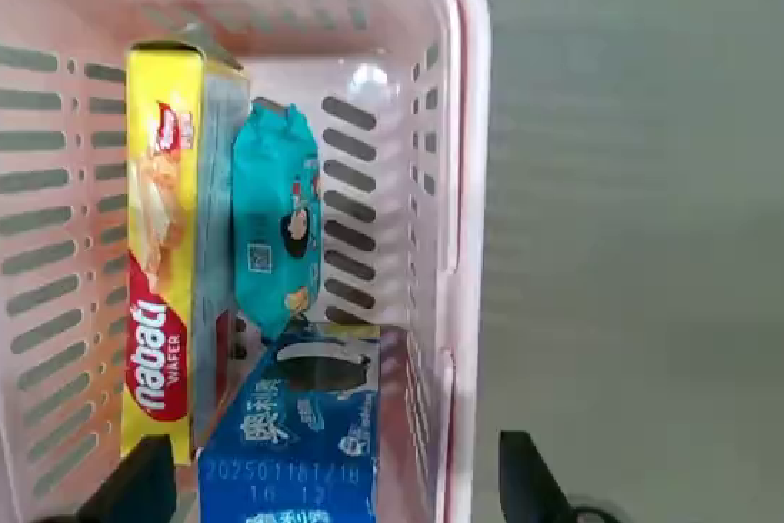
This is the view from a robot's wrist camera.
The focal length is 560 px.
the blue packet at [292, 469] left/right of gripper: left
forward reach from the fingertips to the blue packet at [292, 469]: 1.8 cm
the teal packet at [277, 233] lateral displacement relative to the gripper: left by 4.1 cm
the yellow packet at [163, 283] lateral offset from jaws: left by 8.6 cm
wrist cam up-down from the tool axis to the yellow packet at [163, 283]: up by 2.5 cm
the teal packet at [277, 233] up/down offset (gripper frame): up by 4.4 cm
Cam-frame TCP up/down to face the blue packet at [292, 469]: down
